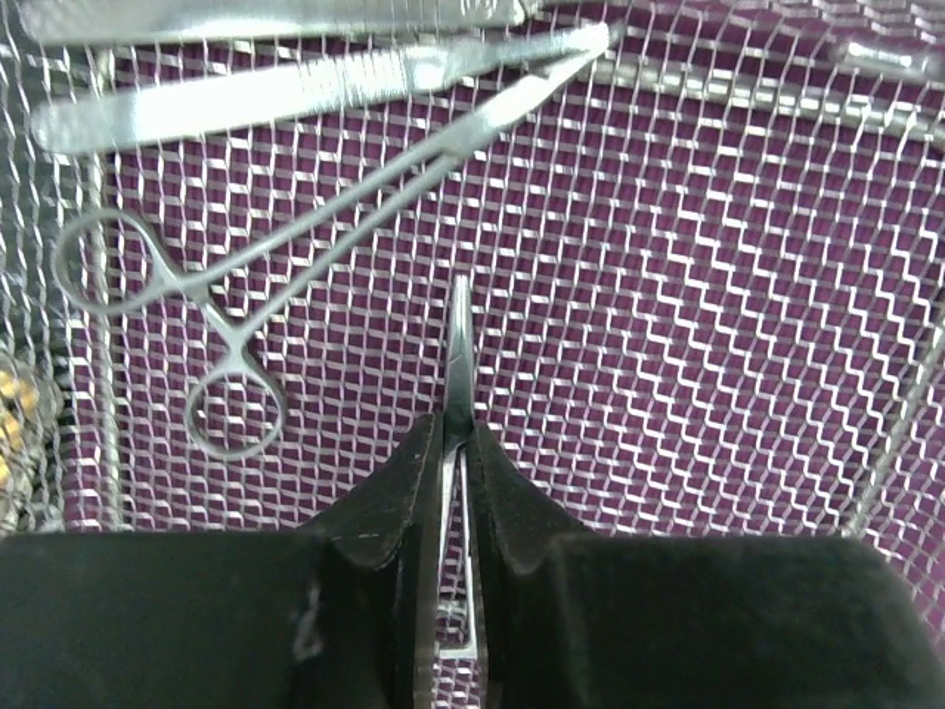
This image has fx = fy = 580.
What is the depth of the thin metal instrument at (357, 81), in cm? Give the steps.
Physical size ≈ 12.6 cm
Edges: (33, 133), (596, 44)
Apparent size = √((596 - 33)² + (133 - 44)²) = 570 px
Distance = focal length × physical size / apparent size = 580 × 12.6 / 570 = 12.8 cm
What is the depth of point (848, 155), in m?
0.129
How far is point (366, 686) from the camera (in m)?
0.063
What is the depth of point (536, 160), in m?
0.132
